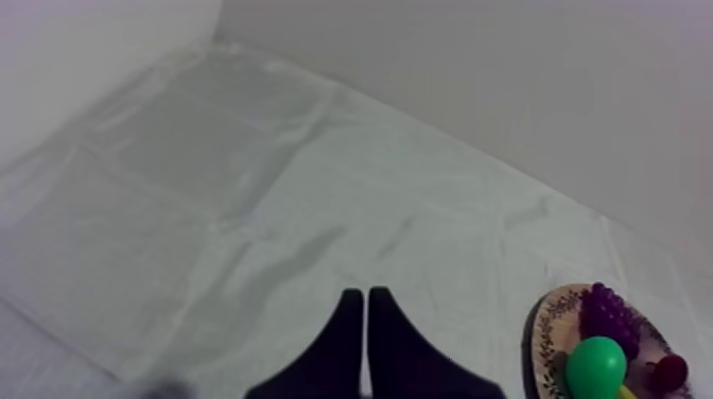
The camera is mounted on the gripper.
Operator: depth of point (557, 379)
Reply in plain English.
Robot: About 33.6 cm.
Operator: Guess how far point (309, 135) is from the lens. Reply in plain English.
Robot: About 53.0 cm from the camera.
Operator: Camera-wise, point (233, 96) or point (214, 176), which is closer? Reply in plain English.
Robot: Point (214, 176) is closer.
